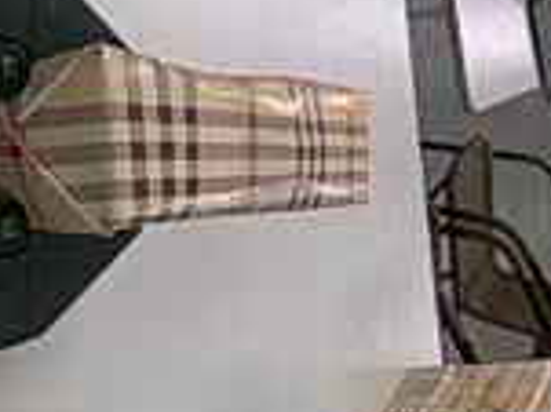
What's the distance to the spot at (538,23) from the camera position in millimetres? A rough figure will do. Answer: Approx. 1522 mm.
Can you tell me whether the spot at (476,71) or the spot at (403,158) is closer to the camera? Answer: The spot at (403,158).
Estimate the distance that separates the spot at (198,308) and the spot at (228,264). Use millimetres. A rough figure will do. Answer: Approx. 26 mm.
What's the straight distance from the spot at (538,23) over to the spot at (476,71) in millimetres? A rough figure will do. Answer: Approx. 495 mm.
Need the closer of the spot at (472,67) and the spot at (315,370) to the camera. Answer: The spot at (315,370).
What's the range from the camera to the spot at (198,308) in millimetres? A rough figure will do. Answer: Approx. 336 mm.
